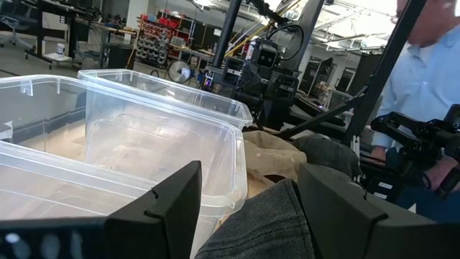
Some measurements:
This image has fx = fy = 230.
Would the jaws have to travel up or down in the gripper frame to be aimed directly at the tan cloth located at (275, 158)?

Down.

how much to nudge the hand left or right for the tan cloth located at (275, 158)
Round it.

Right by 8 cm.

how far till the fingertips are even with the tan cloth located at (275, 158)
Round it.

33 cm.

